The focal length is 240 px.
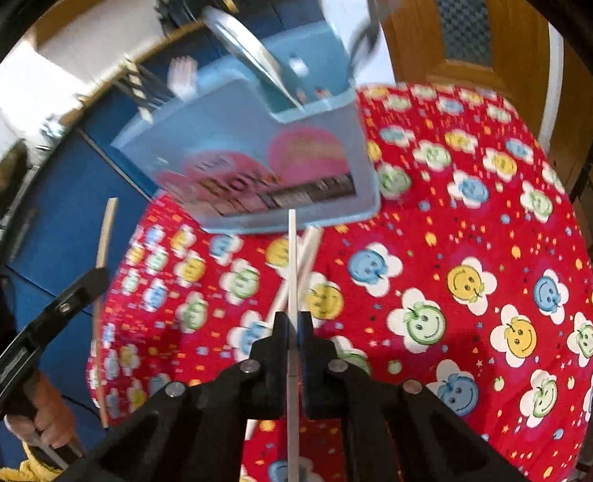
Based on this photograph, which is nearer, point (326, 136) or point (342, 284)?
point (326, 136)

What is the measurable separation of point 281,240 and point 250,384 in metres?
0.150

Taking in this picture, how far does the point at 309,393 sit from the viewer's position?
6.7 cm

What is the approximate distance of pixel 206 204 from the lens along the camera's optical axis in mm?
199

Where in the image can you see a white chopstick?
[292,268]

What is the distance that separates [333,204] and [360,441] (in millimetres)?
158

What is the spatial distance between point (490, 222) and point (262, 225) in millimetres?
195

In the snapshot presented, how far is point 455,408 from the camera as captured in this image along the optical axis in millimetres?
96

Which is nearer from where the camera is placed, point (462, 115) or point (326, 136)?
point (326, 136)

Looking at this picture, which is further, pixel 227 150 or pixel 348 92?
pixel 227 150

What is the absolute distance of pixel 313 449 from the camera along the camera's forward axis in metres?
0.112

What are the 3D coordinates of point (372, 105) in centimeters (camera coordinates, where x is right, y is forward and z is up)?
(10.7, 29.0, 19.1)

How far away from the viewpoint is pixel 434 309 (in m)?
0.136

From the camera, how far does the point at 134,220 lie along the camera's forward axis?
0.567 m

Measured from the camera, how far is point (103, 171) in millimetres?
454

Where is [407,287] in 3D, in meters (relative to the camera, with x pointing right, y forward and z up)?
(0.076, 0.152, -0.031)

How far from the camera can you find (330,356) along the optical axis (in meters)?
0.087

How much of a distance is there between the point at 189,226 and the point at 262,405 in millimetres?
258
